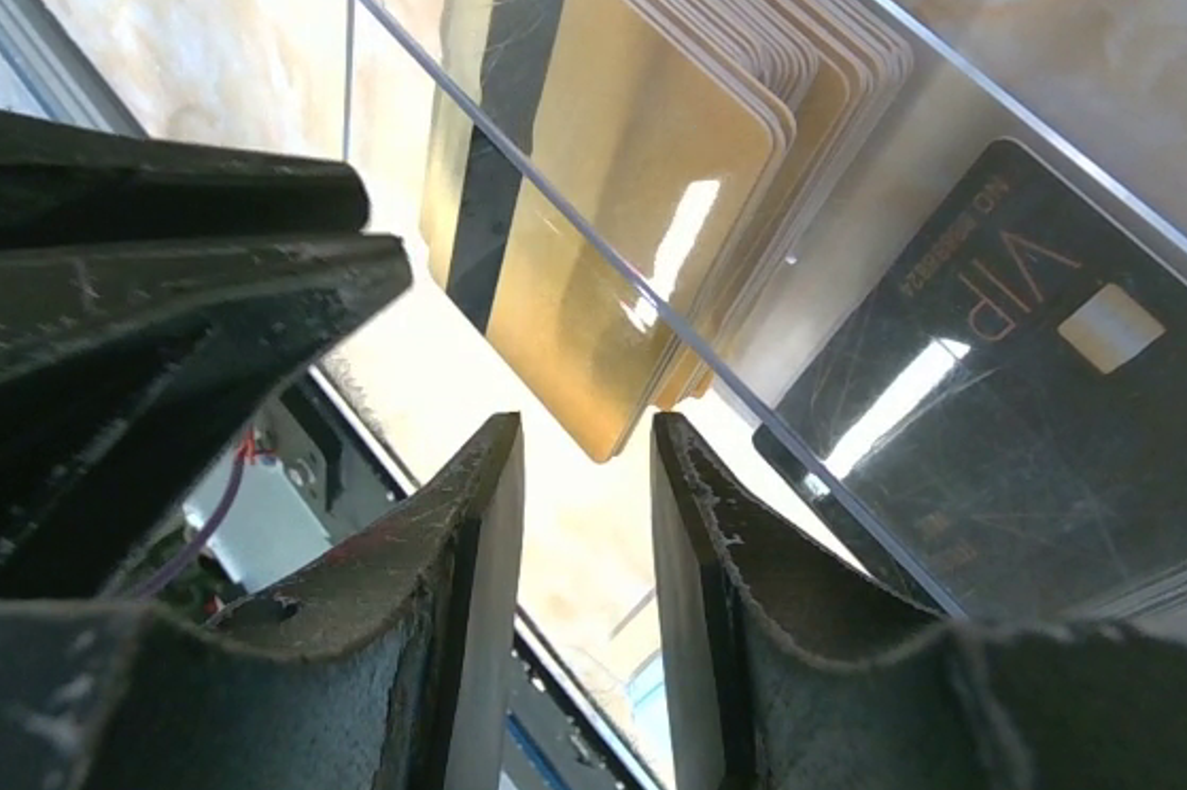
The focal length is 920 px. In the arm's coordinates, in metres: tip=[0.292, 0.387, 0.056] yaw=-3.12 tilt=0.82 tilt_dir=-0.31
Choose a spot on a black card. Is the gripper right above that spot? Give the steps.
Black card: at (1039, 406)
Where the gripper would land: (624, 403)
Gap right in the picture: about 0.054 m
Gap up in the picture: about 0.018 m
Picture right, in the arm's axes = (cos(yaw), sin(yaw)) = (cos(-3.12), sin(-3.12)) = (-1.000, -0.022)
Picture up, in the arm's axes = (-sin(yaw), cos(yaw)) = (0.022, -1.000)
Move = gap right * picture right + gap up * picture up = 0.054 * (-1.000, -0.022) + 0.018 * (0.022, -1.000) = (-0.054, -0.019) m
Goal = tip + move = (0.292, 0.387) + (-0.054, -0.019) = (0.238, 0.368) m
Distance to move = sqrt((-0.054)^2 + (-0.019)^2) = 0.057 m
Lined up (within 0.02 m)? 0.057 >= 0.02, so no
